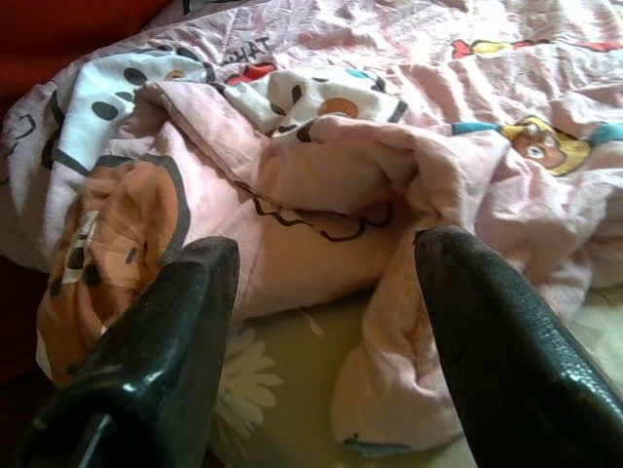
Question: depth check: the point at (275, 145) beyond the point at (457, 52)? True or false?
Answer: false

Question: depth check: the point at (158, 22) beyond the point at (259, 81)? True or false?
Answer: true

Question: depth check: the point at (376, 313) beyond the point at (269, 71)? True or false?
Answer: false

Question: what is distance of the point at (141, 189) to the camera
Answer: 28.5 cm

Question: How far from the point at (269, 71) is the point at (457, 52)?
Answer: 23.0 cm

